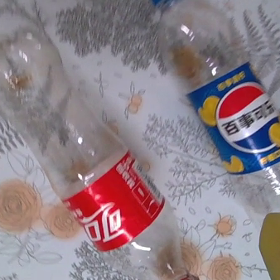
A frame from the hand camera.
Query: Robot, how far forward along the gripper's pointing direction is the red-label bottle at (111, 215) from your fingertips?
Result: 0.088 meters forward.
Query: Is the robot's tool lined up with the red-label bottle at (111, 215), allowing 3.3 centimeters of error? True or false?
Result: False
